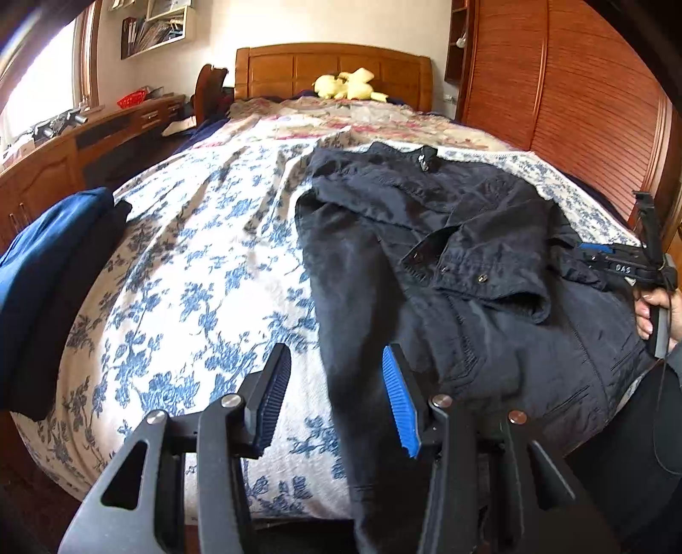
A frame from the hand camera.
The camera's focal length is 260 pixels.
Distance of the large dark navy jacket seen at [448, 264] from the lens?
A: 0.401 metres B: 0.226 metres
B
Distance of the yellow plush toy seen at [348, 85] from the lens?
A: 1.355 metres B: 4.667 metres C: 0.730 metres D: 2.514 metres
A
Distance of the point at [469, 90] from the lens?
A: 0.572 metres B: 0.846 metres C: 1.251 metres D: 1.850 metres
C
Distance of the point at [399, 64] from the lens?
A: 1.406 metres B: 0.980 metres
A
